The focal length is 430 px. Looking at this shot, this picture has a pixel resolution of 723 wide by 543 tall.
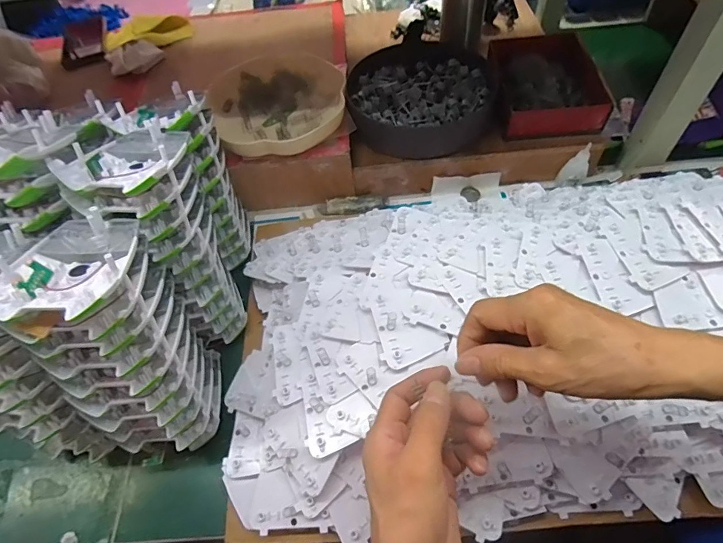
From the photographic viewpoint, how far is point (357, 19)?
0.846 meters

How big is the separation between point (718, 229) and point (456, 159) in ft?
0.998

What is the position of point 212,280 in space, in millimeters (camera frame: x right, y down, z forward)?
(-169, 10, 492)

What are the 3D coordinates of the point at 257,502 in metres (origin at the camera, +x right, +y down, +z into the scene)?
(-0.099, 0.221, 0.415)

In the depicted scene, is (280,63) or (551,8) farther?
(551,8)

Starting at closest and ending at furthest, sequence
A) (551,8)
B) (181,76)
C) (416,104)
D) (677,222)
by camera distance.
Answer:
1. (677,222)
2. (416,104)
3. (181,76)
4. (551,8)

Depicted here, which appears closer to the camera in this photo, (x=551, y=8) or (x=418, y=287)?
(x=418, y=287)

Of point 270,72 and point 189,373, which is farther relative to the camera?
point 270,72

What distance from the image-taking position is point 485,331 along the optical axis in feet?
1.037

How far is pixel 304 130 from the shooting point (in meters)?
0.598

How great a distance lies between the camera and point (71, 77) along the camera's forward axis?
75.5 centimetres

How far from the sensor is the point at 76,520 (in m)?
0.448

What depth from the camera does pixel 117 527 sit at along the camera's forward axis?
1.439ft

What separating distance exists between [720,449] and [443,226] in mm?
330

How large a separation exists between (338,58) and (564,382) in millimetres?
614

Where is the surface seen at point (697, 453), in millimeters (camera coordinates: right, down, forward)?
(304, 164, 393)

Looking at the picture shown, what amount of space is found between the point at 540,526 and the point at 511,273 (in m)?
0.232

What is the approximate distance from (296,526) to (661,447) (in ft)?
1.096

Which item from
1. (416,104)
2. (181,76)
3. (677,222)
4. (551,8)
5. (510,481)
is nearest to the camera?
(510,481)

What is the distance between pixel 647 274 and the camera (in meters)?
0.409

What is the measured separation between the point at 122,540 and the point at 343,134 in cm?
53.4

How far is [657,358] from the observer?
25.4cm

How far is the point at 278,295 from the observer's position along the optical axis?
0.530 metres
